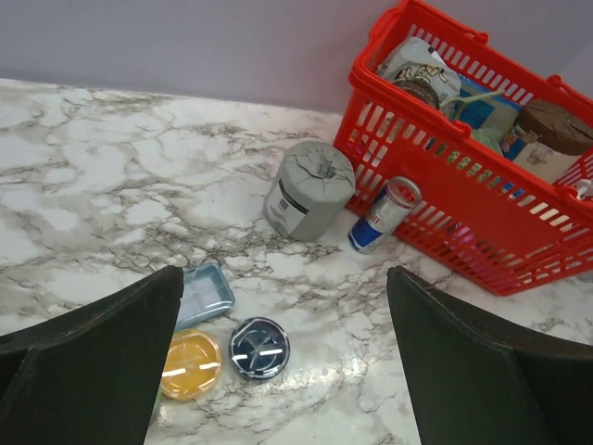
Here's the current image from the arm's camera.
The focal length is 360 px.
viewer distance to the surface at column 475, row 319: 89 mm.
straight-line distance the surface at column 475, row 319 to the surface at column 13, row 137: 618 mm.
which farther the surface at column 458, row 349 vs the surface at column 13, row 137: The surface at column 13, row 137.
